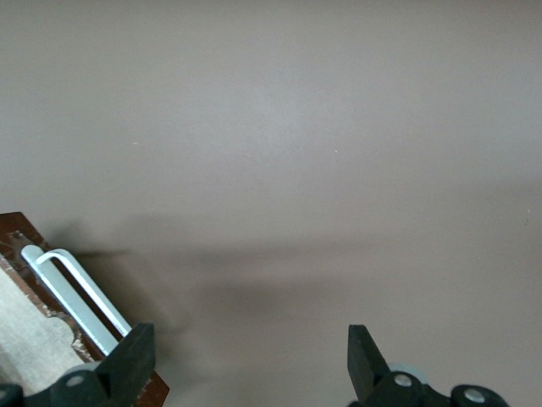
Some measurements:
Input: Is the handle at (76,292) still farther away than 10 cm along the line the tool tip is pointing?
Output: yes
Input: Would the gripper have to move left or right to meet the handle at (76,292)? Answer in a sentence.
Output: Compared with the jaws, the handle at (76,292) is off to the left.
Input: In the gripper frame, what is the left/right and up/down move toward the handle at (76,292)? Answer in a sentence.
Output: In the gripper frame, pointing the fingers straight at the handle at (76,292) calls for a shift of 24.0 cm left and 9.7 cm down.
